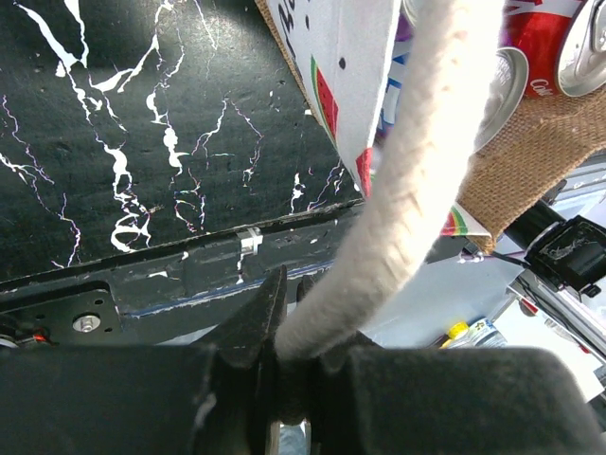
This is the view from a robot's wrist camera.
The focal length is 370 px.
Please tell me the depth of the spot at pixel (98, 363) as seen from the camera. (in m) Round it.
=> 0.03 metres
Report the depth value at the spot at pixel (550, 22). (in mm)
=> 145 millimetres
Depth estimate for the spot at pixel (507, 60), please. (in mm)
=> 148 millimetres
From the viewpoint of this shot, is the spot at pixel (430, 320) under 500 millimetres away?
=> no
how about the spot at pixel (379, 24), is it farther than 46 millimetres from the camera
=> yes
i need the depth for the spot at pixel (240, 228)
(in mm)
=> 315 millimetres
